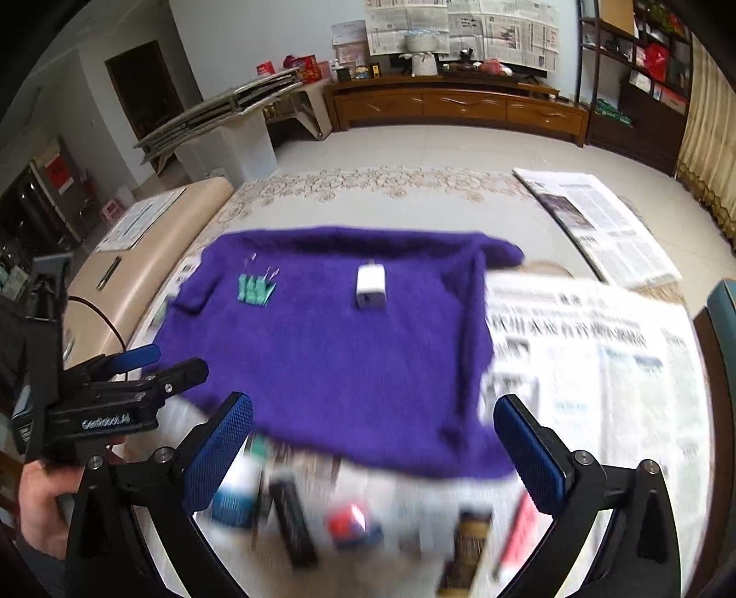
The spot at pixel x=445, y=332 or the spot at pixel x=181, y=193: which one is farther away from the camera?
spot at pixel x=181, y=193
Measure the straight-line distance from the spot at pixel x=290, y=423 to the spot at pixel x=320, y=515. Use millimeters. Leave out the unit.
77
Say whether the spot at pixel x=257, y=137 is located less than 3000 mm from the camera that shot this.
Yes.
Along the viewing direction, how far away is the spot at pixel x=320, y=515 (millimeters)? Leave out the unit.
171
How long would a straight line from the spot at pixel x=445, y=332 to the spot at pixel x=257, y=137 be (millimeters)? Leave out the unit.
1603
